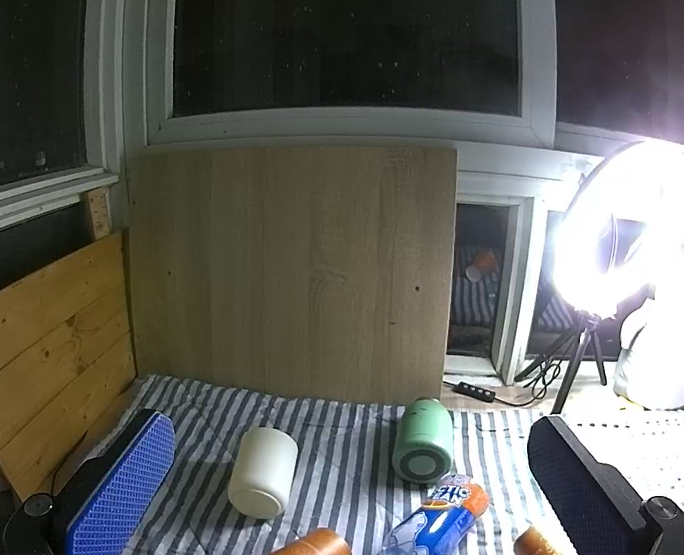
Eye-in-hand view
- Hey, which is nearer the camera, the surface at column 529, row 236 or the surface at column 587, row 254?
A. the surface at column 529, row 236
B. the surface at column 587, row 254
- B
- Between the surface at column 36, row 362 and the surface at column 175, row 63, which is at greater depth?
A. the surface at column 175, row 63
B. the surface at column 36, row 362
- A
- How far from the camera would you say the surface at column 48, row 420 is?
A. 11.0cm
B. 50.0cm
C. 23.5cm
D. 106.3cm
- B
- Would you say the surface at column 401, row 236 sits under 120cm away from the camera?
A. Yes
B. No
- A
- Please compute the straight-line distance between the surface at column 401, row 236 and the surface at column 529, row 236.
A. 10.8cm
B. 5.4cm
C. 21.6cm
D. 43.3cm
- C
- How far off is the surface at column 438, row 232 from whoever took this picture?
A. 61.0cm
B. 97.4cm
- A
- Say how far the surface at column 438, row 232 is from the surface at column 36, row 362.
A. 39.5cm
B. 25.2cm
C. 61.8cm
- C
